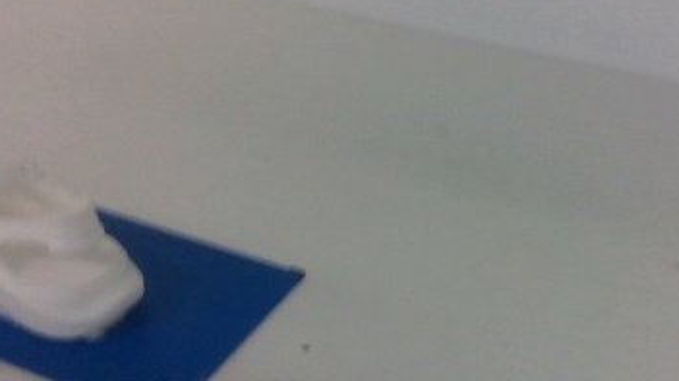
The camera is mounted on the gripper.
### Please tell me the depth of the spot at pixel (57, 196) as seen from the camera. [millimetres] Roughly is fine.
It's about 376 millimetres away.

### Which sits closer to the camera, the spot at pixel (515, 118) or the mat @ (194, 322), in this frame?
Pretty sure it's the mat @ (194, 322).

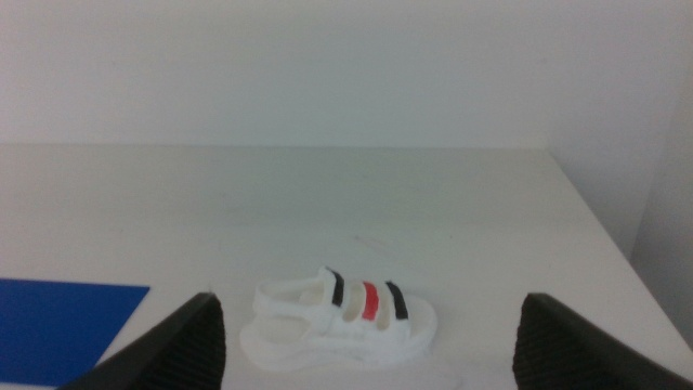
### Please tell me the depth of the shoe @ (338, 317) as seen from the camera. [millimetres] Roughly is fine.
It's about 315 millimetres away.

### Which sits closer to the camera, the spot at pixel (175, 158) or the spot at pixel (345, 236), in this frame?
Pretty sure it's the spot at pixel (345, 236).

